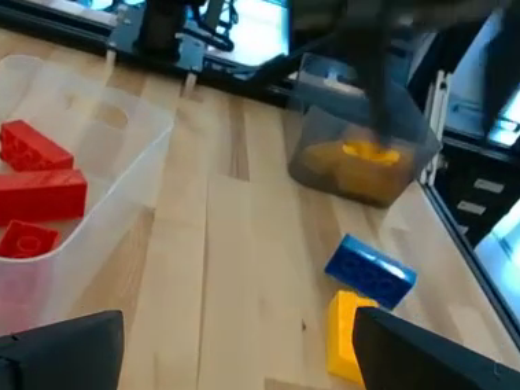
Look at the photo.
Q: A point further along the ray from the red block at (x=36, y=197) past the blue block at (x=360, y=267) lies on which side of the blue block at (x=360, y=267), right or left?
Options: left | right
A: right
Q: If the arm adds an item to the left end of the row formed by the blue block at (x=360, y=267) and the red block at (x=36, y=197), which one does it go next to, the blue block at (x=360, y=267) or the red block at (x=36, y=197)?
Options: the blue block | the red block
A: the red block
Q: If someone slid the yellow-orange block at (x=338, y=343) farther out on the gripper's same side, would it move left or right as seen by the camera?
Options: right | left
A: right
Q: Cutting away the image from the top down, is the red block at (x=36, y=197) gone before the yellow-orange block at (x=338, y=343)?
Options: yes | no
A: yes
